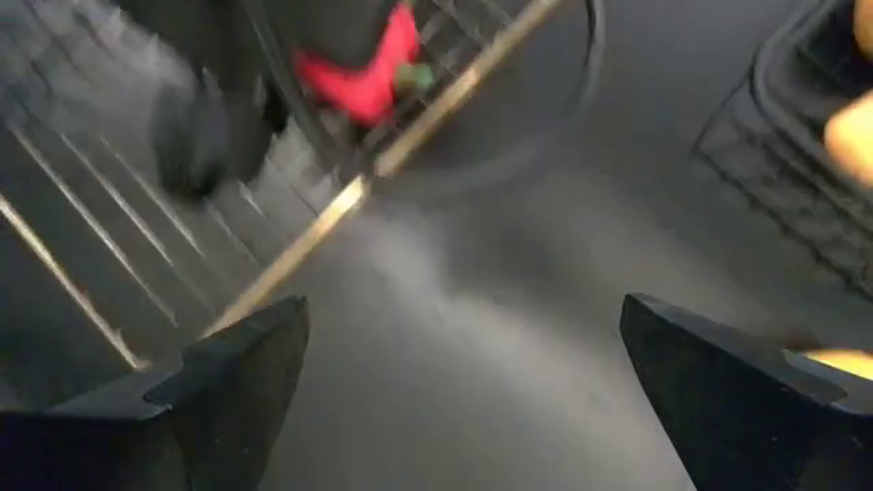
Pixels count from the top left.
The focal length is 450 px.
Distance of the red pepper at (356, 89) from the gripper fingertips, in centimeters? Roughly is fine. 19
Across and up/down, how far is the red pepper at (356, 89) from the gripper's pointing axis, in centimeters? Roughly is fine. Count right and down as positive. [-6, -5]
